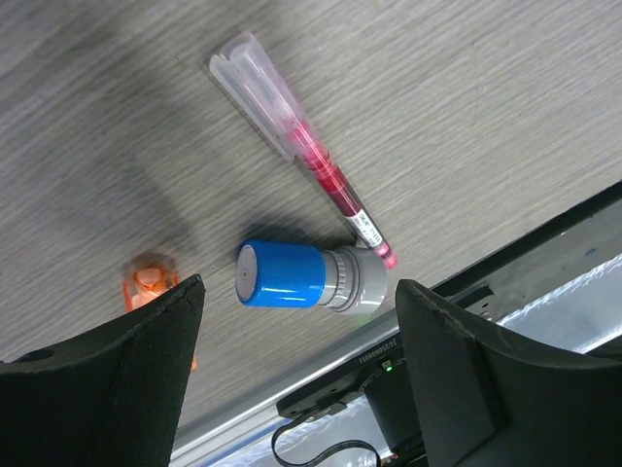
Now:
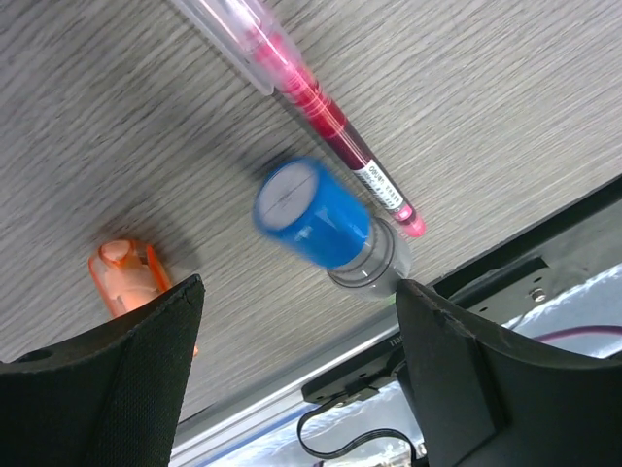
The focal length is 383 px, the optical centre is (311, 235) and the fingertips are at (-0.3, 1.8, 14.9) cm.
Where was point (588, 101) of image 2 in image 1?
[523, 167]
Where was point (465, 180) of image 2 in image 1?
[429, 223]
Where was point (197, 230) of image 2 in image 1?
[214, 260]
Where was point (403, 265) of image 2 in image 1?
[377, 290]
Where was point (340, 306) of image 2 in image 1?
[321, 326]
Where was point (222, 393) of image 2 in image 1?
[204, 408]
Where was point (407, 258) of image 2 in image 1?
[382, 284]
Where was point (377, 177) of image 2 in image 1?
[364, 222]
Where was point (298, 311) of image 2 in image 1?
[284, 331]
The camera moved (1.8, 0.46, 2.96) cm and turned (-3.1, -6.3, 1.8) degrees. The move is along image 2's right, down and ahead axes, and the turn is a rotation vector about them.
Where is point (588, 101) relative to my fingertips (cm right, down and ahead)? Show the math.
Same point in image 1: (523, 167)
Lens distortion: small
With the camera's turn undone = (523, 167) rotated by (3.1, 6.3, -1.8) degrees = (582, 132)
Parallax in y = 132 - 101 = 31 px
Pixels from centre = 132 - 235 = -103 px
Depth = (focal length × move down - pixels from centre × move ahead) / parallax = (383 × 0.46 - (-103) × 2.96) / 31 = (176.18 - (-304.88)) / 31 = 481.06 / 31 = 15.5 cm
Right of the camera ≈ 11.4 cm
Down from the camera ≈ -5.5 cm
From the fingertips = (right, down, depth) - fingertips = (11.4, -5.5, 15.5) - (-0.3, 1.8, 14.9) = (11.7, -7.3, 0.6) cm
Between the fingers? no
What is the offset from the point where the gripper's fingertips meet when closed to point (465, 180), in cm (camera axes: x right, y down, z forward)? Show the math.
Same point in image 1: (429, 223)
Lens distortion: small
With the camera's turn undone = (429, 223) rotated by (3.1, 6.3, -1.8) degrees = (477, 197)
Parallax in y = 197 - 180 = 17 px
Pixels from centre = 197 - 235 = -38 px
Depth = (focal length × move down - pixels from centre × move ahead) / parallax = (383 × 0.46 - (-38) × 2.96) / 17 = (176.18 - (-112.48)) / 17 = 288.66 / 17 = 17.0 cm
Right of the camera = (x - centre x) × depth / focal length = (465 - 311) × 17.0 / 383 = 6.8 cm
Down from the camera = (y - centre y) × depth / focal length = (180 - 235) × 17.0 / 383 = -2.4 cm
From the fingertips = (right, down, depth) - fingertips = (6.8, -2.4, 17.0) - (-0.3, 1.8, 14.9) = (7.1, -4.2, 2.1) cm
Between the fingers? no
